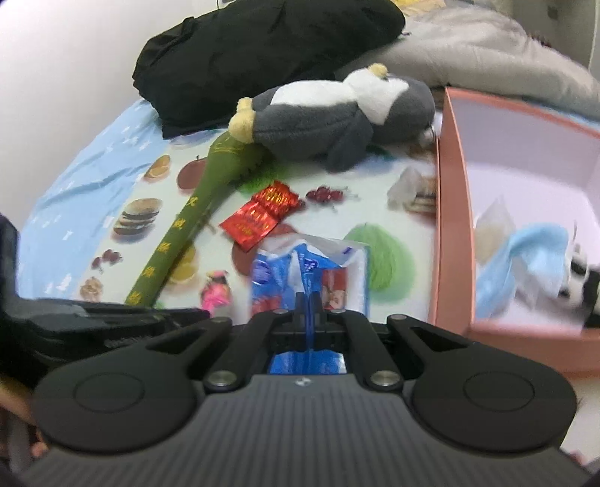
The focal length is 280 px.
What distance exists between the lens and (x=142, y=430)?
35 millimetres

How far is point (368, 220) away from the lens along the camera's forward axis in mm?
341

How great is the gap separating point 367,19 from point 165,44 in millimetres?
474

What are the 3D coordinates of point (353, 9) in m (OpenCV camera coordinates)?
(0.094, -0.432, 0.410)

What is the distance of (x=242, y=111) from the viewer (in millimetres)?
367

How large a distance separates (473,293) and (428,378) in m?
0.103

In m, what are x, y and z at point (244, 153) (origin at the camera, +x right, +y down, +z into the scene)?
(-0.091, -0.116, 0.399)

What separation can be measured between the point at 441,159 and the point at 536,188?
7.35 inches

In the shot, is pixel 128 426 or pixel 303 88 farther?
pixel 303 88

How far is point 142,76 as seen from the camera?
20.58 inches

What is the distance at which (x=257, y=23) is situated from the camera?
19.41 inches

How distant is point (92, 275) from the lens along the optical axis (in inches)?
13.31

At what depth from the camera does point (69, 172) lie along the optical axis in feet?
1.990

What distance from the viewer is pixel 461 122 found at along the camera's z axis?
0.342 metres

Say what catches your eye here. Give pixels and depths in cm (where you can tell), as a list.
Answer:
- penguin plush (330, 112): 35.9 cm
- pink box (448, 210)
- blue plastic bag (308, 274)

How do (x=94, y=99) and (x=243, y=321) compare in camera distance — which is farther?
(x=94, y=99)

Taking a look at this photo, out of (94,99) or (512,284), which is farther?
(94,99)

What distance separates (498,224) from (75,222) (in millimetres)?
716
